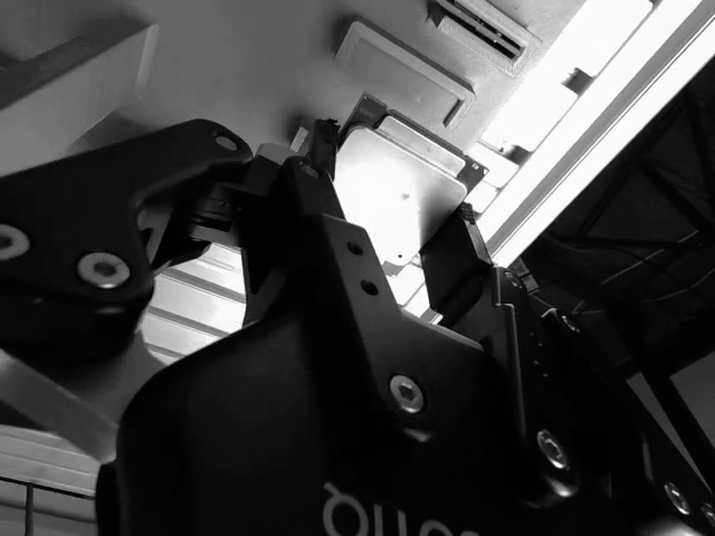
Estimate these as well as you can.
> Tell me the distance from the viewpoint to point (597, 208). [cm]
Looks like 113.3cm.
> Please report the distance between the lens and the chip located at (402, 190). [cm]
About 14.4cm.
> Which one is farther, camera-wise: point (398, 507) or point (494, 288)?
Point (494, 288) is further away.
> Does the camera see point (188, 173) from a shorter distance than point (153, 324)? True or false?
true
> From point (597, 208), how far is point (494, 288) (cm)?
About 118.0cm, straight-line.
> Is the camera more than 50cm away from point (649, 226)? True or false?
true
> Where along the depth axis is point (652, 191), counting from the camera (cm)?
Roughly 110.2cm from the viewpoint.
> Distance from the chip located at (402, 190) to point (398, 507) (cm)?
approx 10.2cm
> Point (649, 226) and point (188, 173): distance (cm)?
Around 135.3cm, point to point.
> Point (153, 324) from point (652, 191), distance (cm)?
Best guess: 121.6cm.
